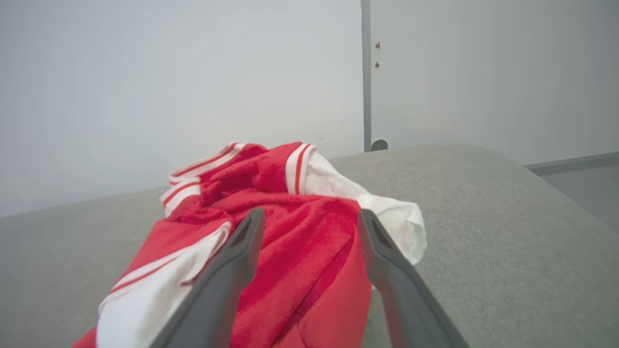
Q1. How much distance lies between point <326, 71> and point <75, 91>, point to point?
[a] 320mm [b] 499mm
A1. b

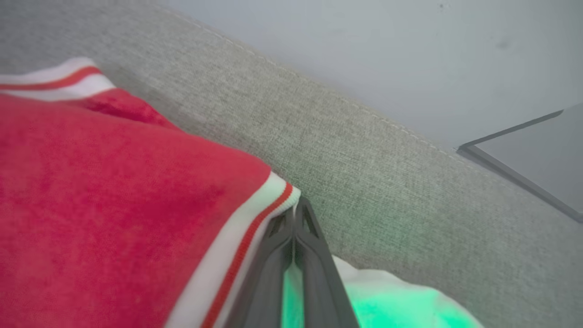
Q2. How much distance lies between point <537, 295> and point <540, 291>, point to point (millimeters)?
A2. 5mm

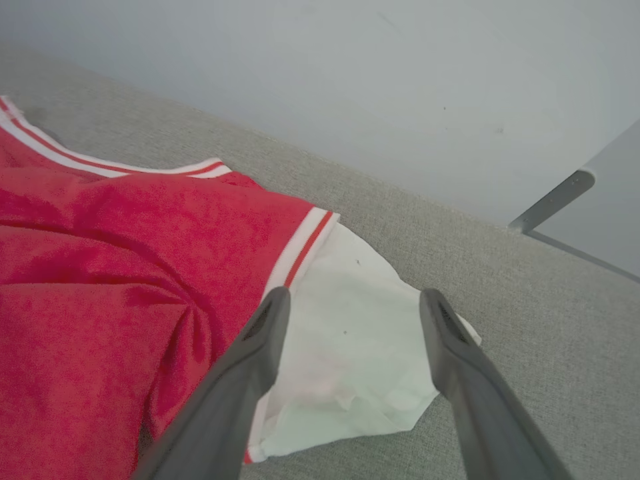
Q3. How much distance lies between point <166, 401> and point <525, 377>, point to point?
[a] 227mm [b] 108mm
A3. a

